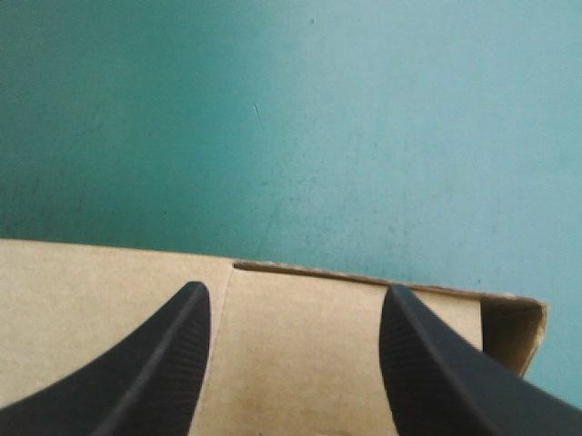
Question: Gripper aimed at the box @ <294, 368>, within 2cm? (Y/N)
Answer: N

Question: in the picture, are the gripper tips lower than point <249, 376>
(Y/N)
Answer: N

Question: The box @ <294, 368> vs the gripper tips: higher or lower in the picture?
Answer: lower

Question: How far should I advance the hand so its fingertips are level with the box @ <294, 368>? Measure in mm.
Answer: 29mm

